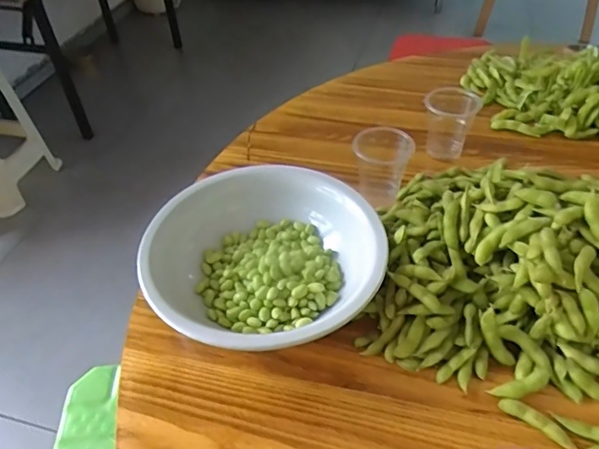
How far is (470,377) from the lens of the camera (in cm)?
42.9

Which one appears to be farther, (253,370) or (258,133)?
(258,133)

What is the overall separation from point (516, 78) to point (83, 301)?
124.0cm

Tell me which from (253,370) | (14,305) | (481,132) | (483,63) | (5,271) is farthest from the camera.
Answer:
(5,271)

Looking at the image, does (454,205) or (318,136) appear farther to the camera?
(318,136)

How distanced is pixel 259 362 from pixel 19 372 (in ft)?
3.812

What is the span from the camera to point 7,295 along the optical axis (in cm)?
135.6

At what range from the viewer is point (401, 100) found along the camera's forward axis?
2.527ft

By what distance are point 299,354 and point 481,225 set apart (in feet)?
0.676

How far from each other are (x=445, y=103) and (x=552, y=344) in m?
0.326

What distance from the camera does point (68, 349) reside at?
1.392 m

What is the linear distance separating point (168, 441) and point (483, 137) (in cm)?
55.0

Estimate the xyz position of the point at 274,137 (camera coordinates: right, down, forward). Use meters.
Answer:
(-0.036, -0.123, 0.712)

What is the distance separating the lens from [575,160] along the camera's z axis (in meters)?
0.649

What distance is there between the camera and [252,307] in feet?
1.508

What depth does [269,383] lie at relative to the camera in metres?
0.437

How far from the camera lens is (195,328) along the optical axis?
0.405m

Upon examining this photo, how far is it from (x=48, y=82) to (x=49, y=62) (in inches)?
4.44

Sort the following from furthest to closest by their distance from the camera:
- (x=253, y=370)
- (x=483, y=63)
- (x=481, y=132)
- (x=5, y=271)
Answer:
(x=5, y=271)
(x=483, y=63)
(x=481, y=132)
(x=253, y=370)

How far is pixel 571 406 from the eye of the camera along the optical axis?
0.405 metres

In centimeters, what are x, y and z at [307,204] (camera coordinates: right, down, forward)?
(0.8, -2.2, 54.8)

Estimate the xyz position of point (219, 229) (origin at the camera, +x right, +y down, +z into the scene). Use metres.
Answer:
(-0.084, 0.006, 0.528)
